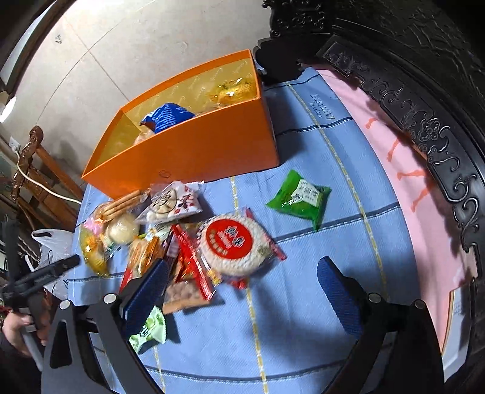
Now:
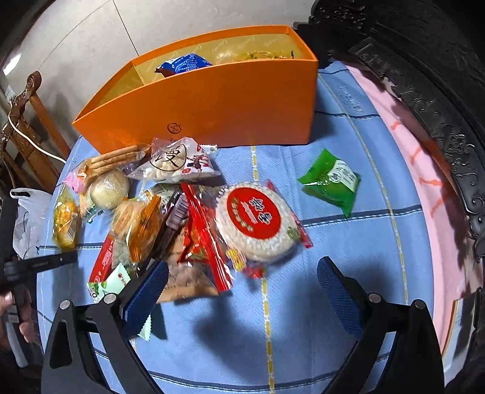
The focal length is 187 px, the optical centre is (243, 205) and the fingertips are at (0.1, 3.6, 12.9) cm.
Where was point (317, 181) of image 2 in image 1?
[284, 202]
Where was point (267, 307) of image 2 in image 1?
[253, 311]
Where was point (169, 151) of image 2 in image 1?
[163, 197]
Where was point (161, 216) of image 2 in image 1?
[162, 249]
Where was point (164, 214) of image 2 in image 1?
[164, 247]
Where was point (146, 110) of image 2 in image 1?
[139, 163]
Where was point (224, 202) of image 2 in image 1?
[204, 234]
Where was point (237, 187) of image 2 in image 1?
[215, 220]
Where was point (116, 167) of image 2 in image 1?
[126, 211]
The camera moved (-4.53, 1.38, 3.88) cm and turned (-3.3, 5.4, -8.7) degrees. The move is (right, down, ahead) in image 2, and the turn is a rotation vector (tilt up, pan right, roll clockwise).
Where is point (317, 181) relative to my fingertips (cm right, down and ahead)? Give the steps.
In image 1: (284, 202)
Lens distortion: too large to triangulate
Estimated depth ~ 16.5 cm
Right of the camera ~ 7.0 cm
Down from the camera ~ -2.3 cm
Offset = (right, down, depth) - fingertips = (7.0, -2.3, 16.5) - (0.1, 3.6, 12.9) = (6.9, -5.9, 3.6) cm
Between the fingers? no
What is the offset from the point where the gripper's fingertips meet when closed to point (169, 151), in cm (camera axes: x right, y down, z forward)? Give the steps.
In image 1: (163, 197)
Lens distortion: small
With the camera's turn undone = (163, 197) rotated by (3.3, -5.4, 8.7) degrees = (144, 172)
Disparity in x = 144 - 169 = -25 px
Pixels from centre = 144 - 243 = -99 px
Depth = (focal length * move right - pixels from centre * move ahead) / disparity = (187 * (-4.53) - (-99) * 3.88) / (-25) = (-847.11 - (-384.12)) / (-25) = -462.99 / (-25) = 18.5 cm
Right of the camera ~ -8.0 cm
Down from the camera ~ -5.8 cm
Offset = (right, down, depth) - fingertips = (-8.0, -5.8, 18.5) - (0.1, 3.6, 12.9) = (-8.1, -9.4, 5.6) cm
Between the fingers? no
